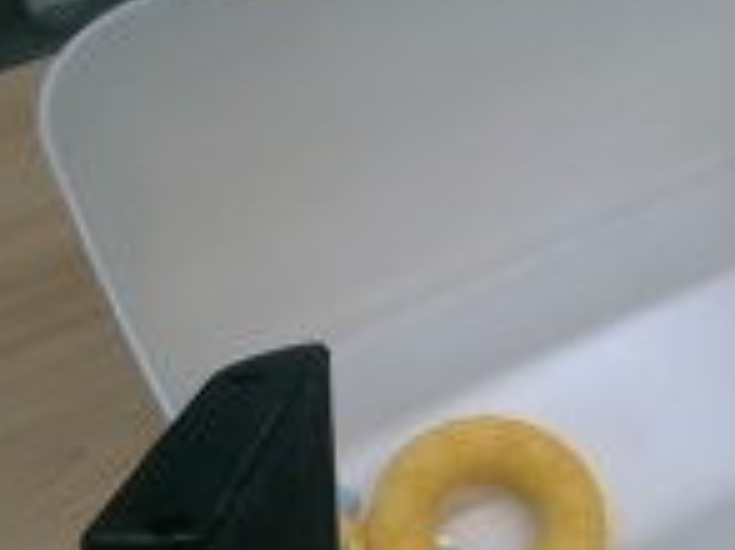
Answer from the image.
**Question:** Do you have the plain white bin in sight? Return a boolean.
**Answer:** True

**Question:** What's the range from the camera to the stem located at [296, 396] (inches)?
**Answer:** I don't see any stem in this image.

